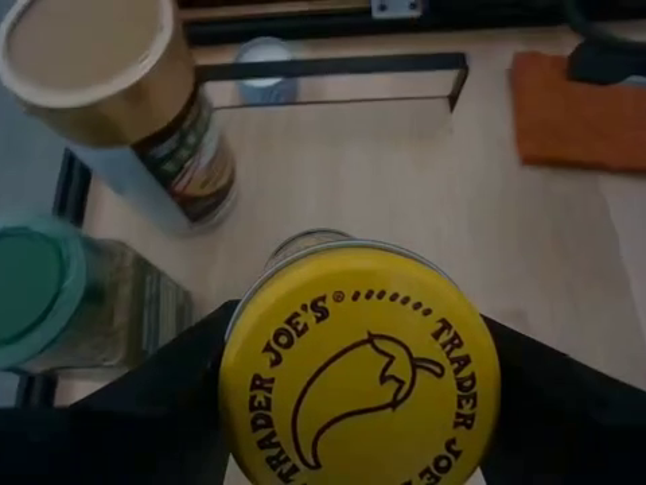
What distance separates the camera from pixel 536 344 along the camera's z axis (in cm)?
8.1

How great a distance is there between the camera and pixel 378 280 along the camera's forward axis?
68 millimetres

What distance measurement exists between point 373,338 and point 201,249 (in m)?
0.33

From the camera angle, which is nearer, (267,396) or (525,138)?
(267,396)

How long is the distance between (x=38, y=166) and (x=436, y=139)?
4.392 ft

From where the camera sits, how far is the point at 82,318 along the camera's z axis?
116 millimetres

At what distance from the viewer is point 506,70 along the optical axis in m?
0.43

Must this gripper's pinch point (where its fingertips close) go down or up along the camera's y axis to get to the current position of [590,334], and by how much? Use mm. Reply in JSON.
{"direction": "down", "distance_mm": 52}

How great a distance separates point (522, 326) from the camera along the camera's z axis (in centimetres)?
34.7

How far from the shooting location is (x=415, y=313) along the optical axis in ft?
0.22

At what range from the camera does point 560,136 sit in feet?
1.30

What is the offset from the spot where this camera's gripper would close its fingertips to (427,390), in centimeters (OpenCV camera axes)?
(1.0, 0.3, -4.1)

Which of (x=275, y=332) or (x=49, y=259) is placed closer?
(x=275, y=332)

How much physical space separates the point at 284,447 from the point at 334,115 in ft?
1.26

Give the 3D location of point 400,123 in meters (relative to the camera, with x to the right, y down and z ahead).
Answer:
(0.073, -0.112, 0.414)

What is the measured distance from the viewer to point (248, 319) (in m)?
0.07

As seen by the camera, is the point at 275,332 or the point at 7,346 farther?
the point at 7,346

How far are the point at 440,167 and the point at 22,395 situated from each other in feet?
1.30

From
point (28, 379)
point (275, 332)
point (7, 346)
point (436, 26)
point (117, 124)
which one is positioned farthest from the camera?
point (436, 26)

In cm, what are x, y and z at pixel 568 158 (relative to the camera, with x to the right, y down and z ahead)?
(21.6, -7.4, 38.8)

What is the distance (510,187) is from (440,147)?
7.1 centimetres

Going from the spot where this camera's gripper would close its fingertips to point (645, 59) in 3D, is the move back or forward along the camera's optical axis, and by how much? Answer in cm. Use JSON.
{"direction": "forward", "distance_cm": 13.6}

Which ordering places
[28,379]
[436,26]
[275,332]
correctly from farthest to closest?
[436,26]
[28,379]
[275,332]

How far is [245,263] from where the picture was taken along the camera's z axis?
1.222ft

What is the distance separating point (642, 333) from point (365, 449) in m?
0.37

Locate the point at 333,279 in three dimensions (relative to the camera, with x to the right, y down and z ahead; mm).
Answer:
(2, 6, 68)

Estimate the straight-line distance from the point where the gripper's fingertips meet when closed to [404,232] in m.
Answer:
0.28
